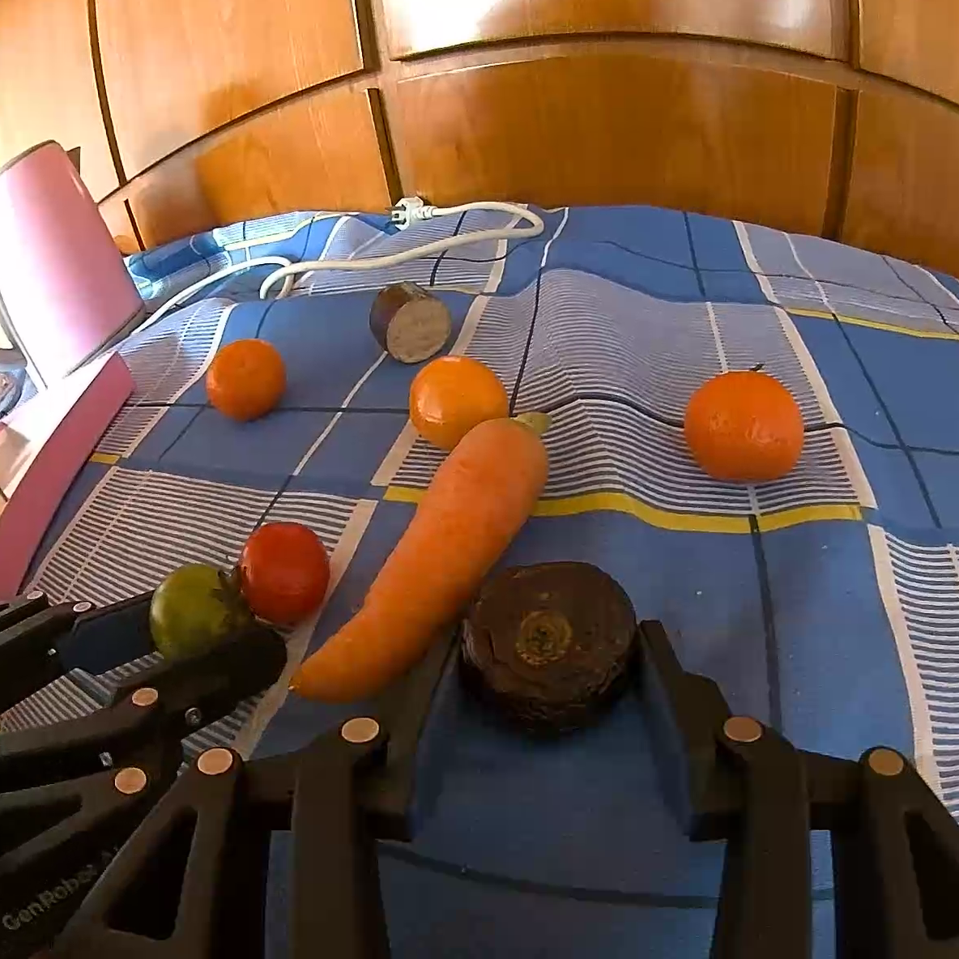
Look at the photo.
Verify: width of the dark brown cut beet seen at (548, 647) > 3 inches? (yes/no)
No.

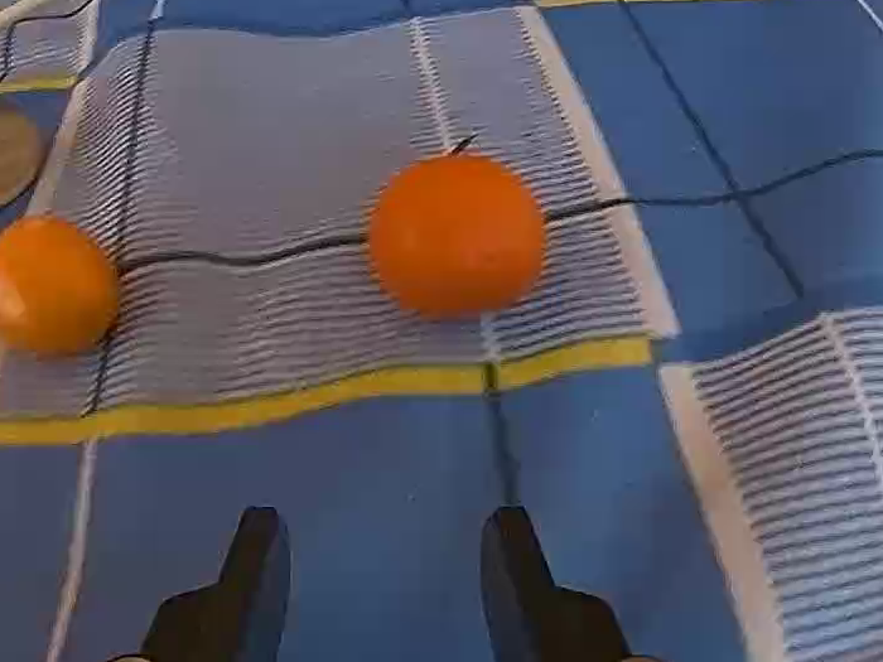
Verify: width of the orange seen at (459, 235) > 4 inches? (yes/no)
No.

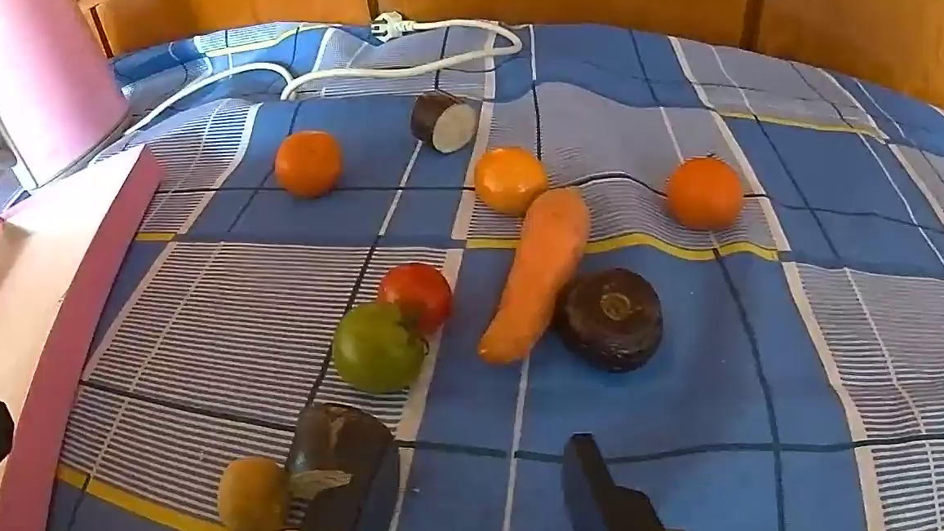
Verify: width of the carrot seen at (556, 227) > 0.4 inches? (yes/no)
Yes.

